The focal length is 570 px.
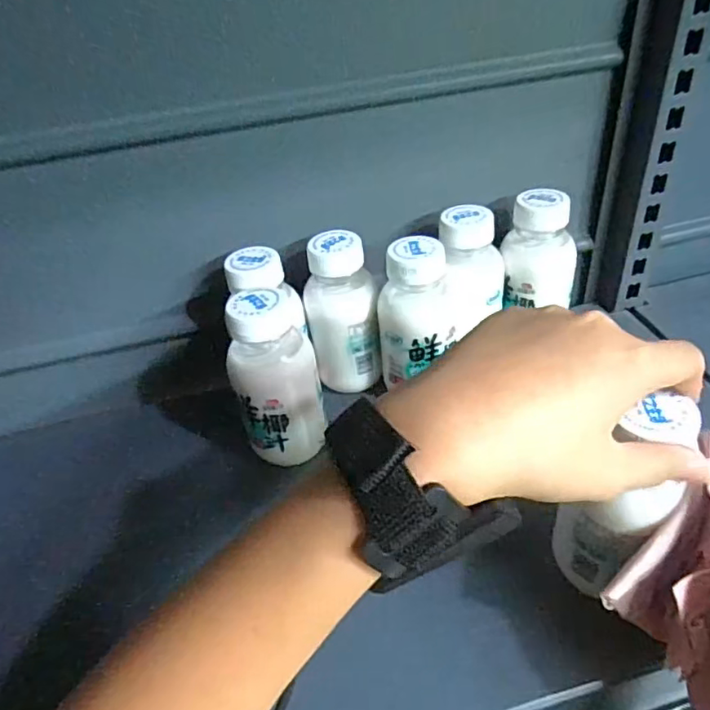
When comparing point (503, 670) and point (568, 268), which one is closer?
point (503, 670)

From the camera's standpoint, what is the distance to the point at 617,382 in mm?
209

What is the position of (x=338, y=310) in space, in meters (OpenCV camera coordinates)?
(-0.012, -0.033, 0.425)

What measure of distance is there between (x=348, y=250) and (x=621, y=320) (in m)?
0.275

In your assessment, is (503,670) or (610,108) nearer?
(503,670)

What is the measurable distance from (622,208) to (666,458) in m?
0.310

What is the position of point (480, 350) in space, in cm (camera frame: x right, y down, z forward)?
(4.7, -0.2, 21.7)

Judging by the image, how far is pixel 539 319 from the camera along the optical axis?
9.02 inches

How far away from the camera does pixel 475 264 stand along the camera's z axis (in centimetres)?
43.8

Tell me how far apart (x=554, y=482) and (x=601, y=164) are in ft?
1.161

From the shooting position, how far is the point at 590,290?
0.534 meters

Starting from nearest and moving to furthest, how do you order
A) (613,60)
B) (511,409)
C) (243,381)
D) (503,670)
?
(511,409), (503,670), (243,381), (613,60)

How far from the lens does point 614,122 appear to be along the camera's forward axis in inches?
17.39

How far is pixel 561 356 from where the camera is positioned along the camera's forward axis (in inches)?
8.21

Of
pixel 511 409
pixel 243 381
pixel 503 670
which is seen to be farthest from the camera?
pixel 243 381

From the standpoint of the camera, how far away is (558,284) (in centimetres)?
45.3

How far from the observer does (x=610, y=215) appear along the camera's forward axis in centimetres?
48.4

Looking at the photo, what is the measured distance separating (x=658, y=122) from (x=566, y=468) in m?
0.334

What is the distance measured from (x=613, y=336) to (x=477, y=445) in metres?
0.074

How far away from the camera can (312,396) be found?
38.7 centimetres

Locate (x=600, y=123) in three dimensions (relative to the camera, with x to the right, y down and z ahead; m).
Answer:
(0.193, -0.182, 0.449)

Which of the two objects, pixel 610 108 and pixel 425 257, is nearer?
pixel 425 257
